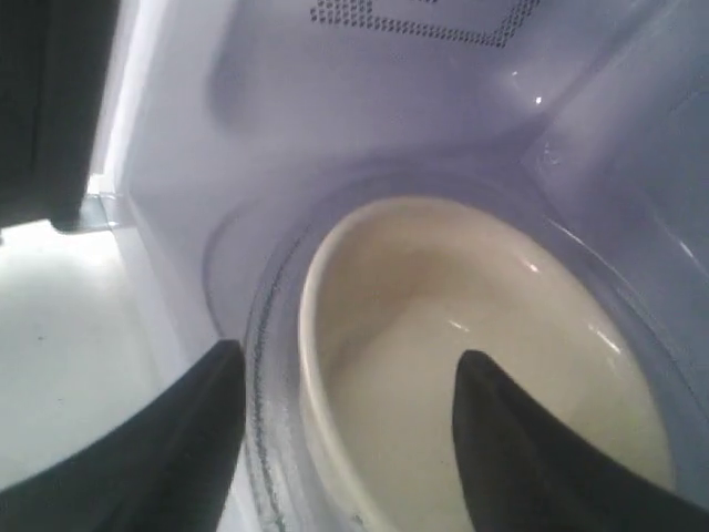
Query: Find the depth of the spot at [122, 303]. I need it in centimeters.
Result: 24 centimeters.
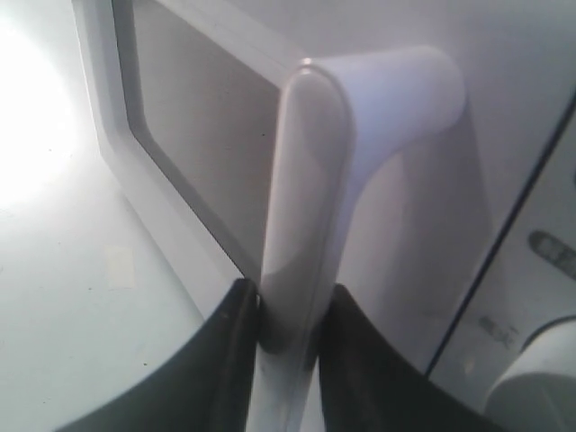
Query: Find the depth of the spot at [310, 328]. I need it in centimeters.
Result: 10 centimeters.
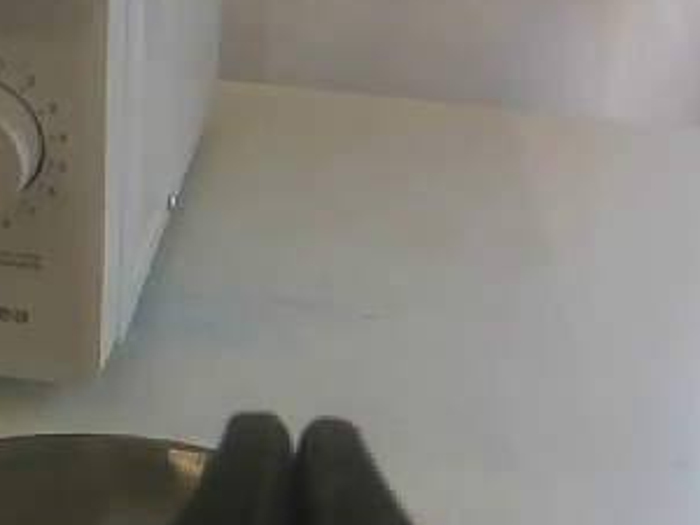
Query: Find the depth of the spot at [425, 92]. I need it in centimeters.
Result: 72 centimeters.
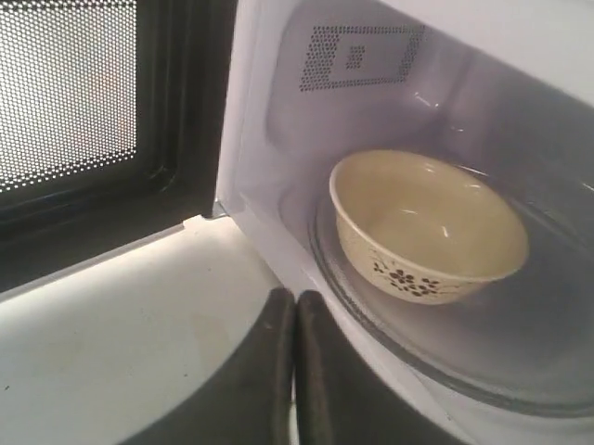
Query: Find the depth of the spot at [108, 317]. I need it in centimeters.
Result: 31 centimeters.
